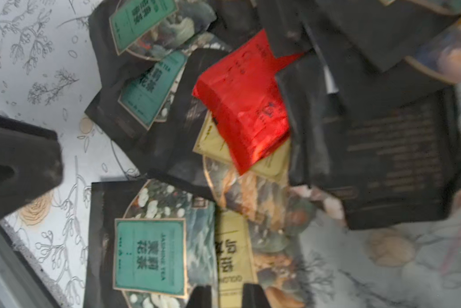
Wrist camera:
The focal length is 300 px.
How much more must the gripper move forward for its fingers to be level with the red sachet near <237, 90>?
8.1 centimeters ahead.
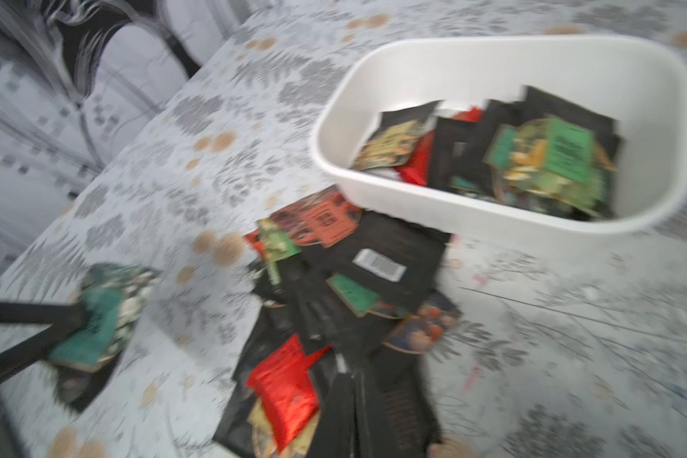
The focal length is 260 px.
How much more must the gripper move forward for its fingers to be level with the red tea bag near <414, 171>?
17.1 centimeters ahead.
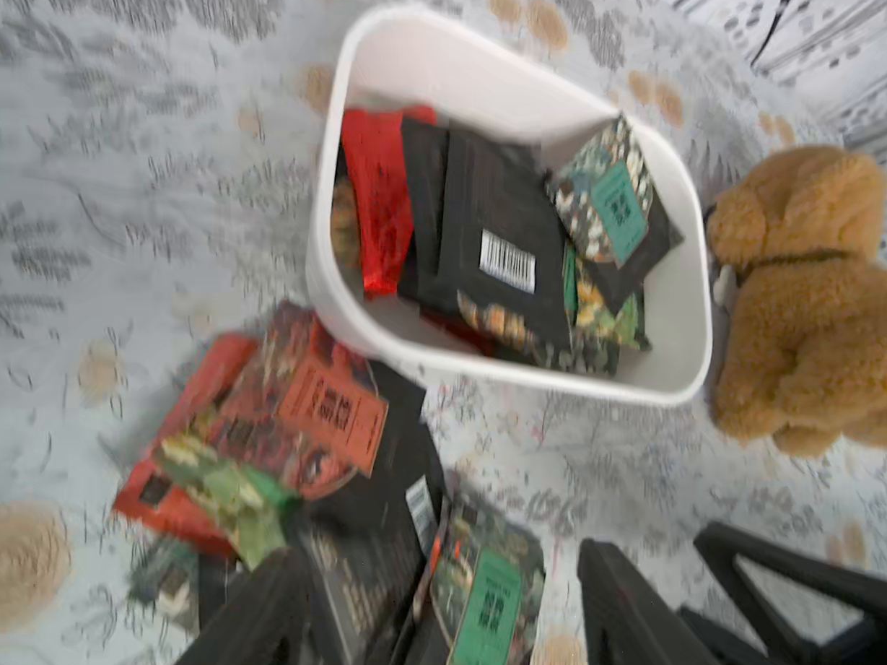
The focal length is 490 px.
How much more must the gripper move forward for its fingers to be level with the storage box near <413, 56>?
21.6 centimeters ahead.
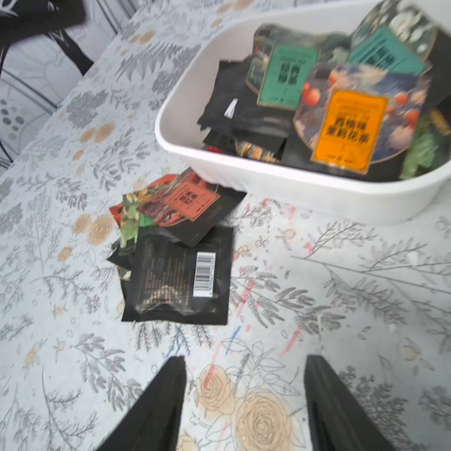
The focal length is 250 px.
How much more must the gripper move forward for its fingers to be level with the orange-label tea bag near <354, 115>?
12.4 centimeters ahead.
